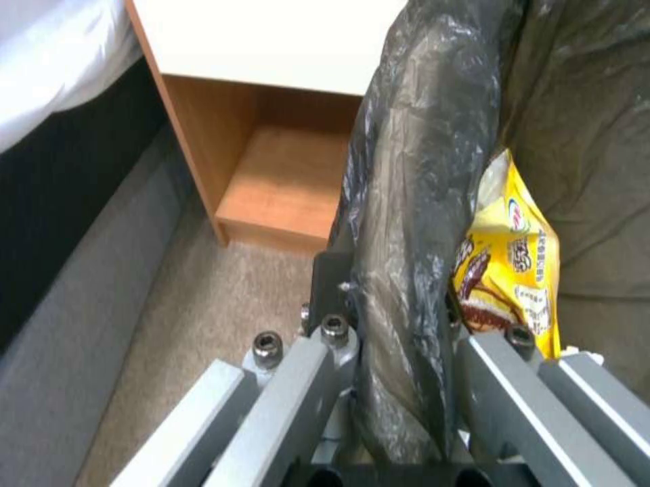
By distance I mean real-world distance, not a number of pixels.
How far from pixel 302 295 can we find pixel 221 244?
0.184m

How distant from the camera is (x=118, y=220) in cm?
50.4

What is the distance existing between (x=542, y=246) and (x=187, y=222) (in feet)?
2.054

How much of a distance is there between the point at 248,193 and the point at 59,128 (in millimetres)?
294

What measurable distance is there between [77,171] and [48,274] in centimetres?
9.6

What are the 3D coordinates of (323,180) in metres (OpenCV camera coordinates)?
(-0.003, -0.098, 0.623)

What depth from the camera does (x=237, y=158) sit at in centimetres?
65.2

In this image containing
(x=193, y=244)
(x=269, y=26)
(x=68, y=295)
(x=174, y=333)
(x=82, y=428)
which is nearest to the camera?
(x=269, y=26)

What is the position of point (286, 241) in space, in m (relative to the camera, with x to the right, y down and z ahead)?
(-0.069, -0.013, 0.613)

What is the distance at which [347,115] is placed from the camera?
706mm

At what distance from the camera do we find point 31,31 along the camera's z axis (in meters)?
0.309

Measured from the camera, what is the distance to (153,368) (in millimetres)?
548

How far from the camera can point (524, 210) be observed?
226 mm

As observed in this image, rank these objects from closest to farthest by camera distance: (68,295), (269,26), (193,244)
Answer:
(269,26), (68,295), (193,244)

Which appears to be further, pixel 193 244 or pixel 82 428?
pixel 193 244

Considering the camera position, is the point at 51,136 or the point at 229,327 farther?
the point at 229,327

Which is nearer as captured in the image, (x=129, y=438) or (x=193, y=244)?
(x=129, y=438)

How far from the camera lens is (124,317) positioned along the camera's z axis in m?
0.544

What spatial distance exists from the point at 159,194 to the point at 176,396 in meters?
0.270

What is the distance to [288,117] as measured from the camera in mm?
714

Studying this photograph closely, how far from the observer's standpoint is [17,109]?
300 mm

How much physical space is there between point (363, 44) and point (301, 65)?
7.2cm

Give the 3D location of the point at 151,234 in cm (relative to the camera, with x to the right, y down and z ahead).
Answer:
(-30.8, -2.2, 59.4)
